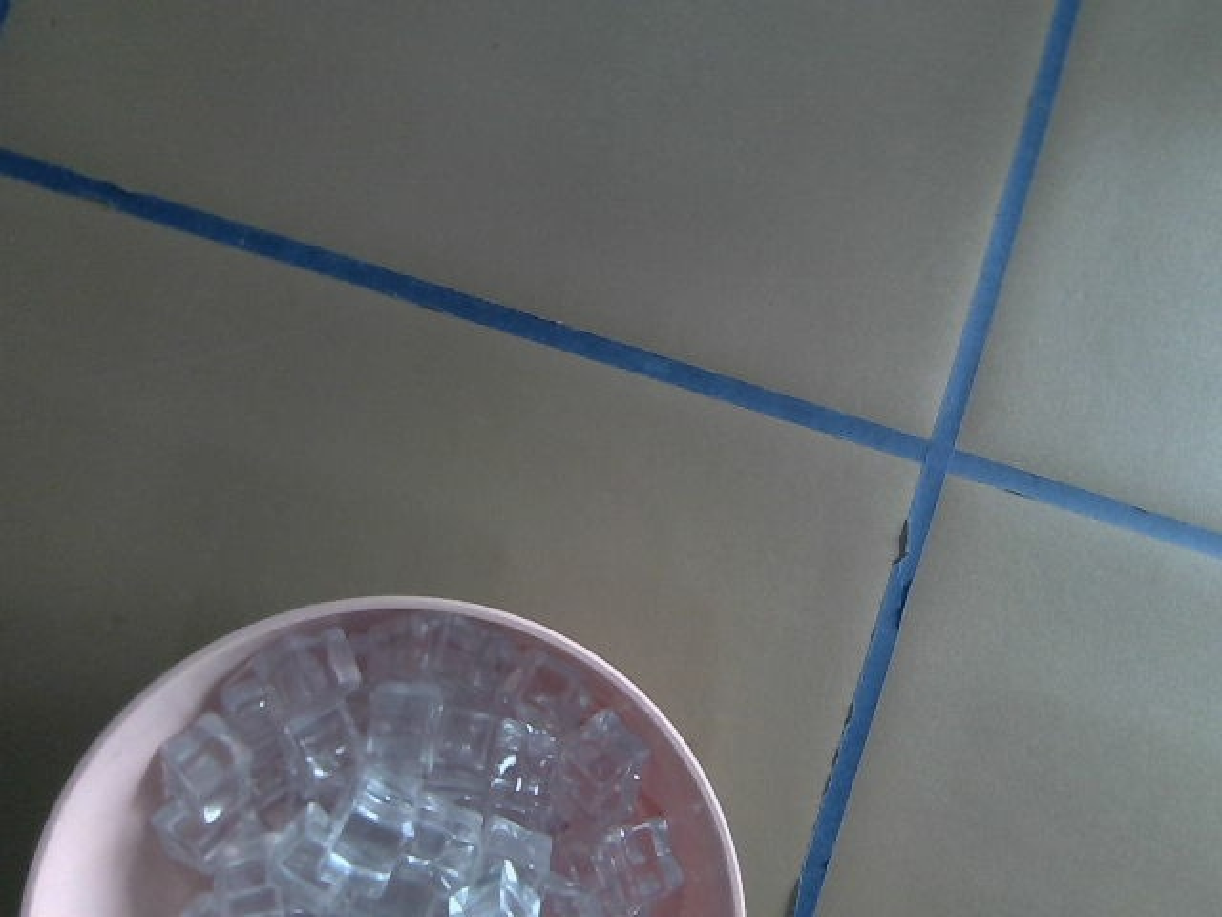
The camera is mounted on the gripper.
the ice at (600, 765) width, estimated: 2.8 cm.
